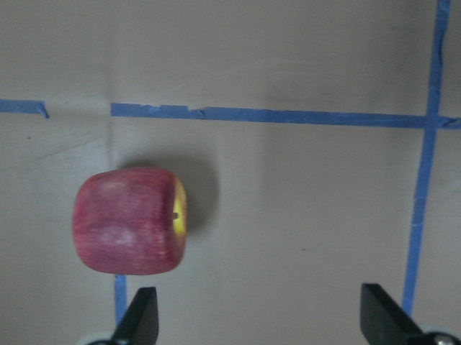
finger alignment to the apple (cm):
7.5 left, then 2.8 up
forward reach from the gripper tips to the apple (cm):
5.1
